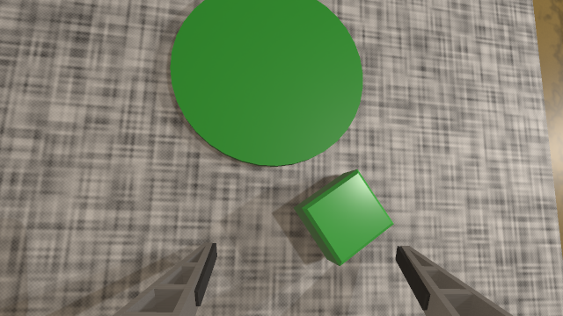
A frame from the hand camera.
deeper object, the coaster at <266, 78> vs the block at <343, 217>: The coaster
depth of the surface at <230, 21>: 14.8 cm
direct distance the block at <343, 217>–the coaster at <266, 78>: 7.5 cm
